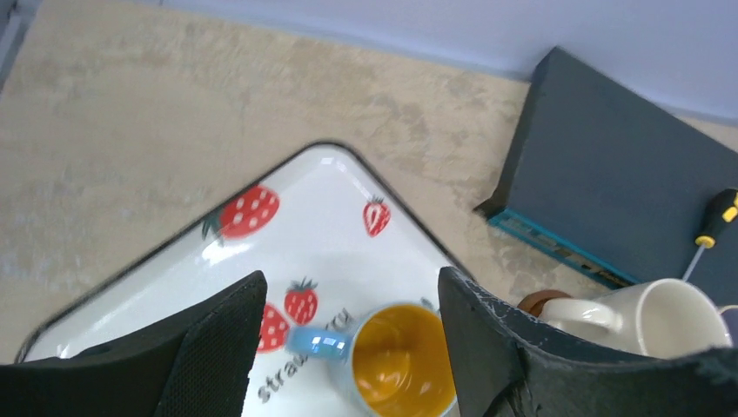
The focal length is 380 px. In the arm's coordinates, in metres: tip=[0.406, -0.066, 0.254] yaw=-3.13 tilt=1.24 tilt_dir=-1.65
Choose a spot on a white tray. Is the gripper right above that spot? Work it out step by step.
White tray: pixel (326, 248)
Where the gripper would land: (304, 329)
Gap right in the image ≈ 0.017 m
Gap up in the image ≈ 0.082 m
Image right, in the arm's axes = (cos(yaw), sin(yaw)) = (cos(-3.13), sin(-3.13)) = (-1.000, -0.012)
Image up, in the arm's axes = (-sin(yaw), cos(yaw)) = (0.012, -1.000)
Move = gap right × image right + gap up × image up = 0.017 × (-1.000, -0.012) + 0.082 × (0.012, -1.000) = (-0.016, -0.082) m
Target = tip + move = (0.406, -0.066) + (-0.016, -0.082) = (0.390, -0.148) m
Length of the move = √((-0.016)² + (-0.082)²) = 0.084 m
Lined up (within 0.02 m)? 0.084 ≥ 0.02, so no
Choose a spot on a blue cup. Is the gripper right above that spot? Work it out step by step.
Blue cup: pixel (402, 369)
Where the gripper would land: (304, 329)
Gap right in the image ≈ 0.096 m
Gap up in the image ≈ -0.035 m
Image right, in the arm's axes = (cos(yaw), sin(yaw)) = (cos(-3.13), sin(-3.13)) = (-1.000, -0.012)
Image up, in the arm's axes = (-sin(yaw), cos(yaw)) = (0.012, -1.000)
Move = gap right × image right + gap up × image up = 0.096 × (-1.000, -0.012) + (-0.035) × (0.012, -1.000) = (-0.096, 0.034) m
Target = tip + move = (0.406, -0.066) + (-0.096, 0.034) = (0.310, -0.032) m
Length of the move = √((-0.096)² + 0.034²) = 0.102 m
Lined up (within 0.02 m)? 0.102 ≥ 0.02, so no
